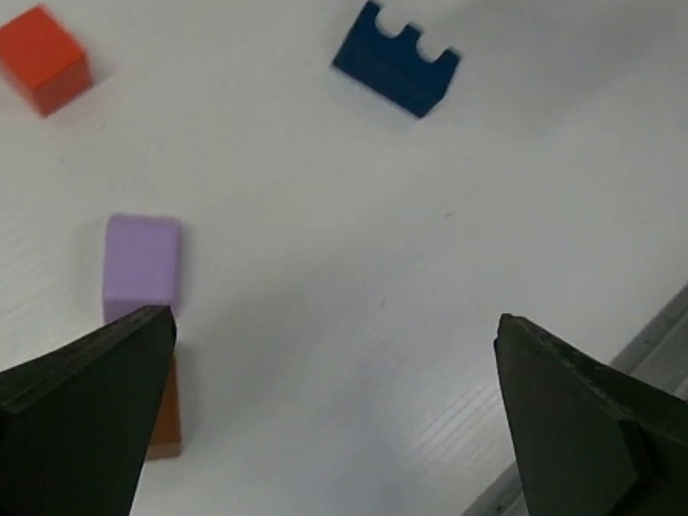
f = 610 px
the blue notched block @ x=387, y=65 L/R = right
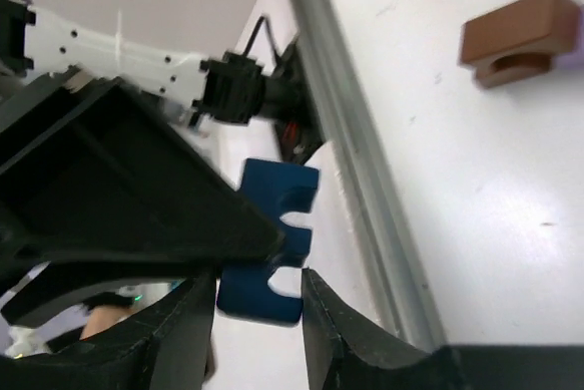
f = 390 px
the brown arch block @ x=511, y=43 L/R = right
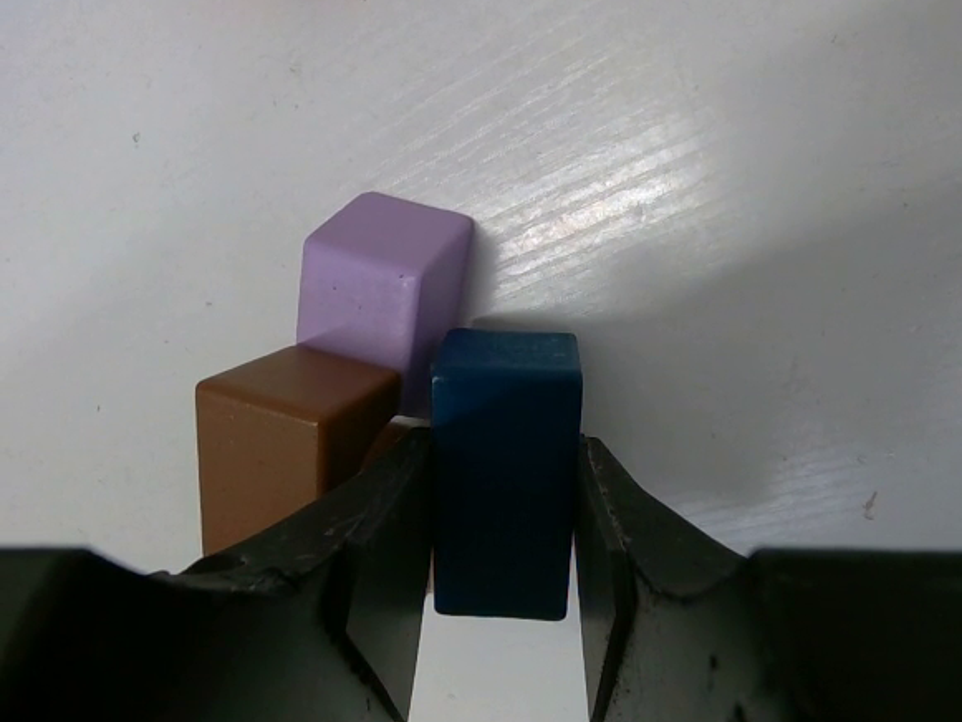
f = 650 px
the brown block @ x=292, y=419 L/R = left
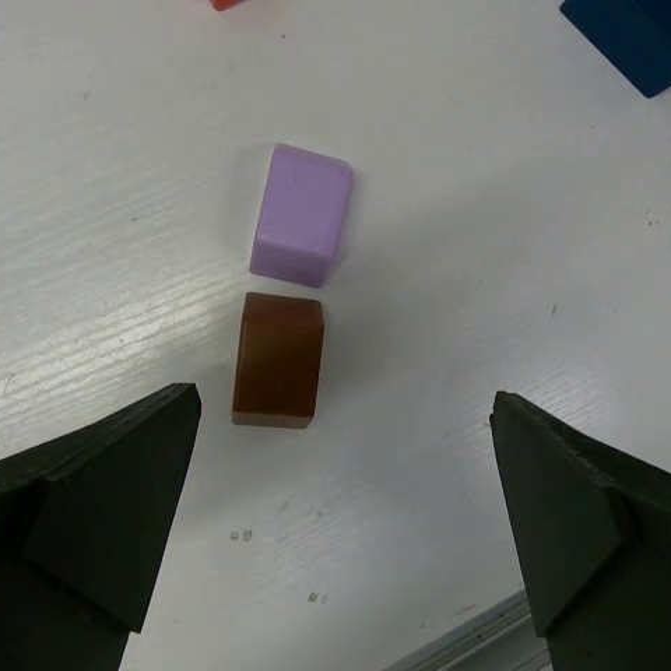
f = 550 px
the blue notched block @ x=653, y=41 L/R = right
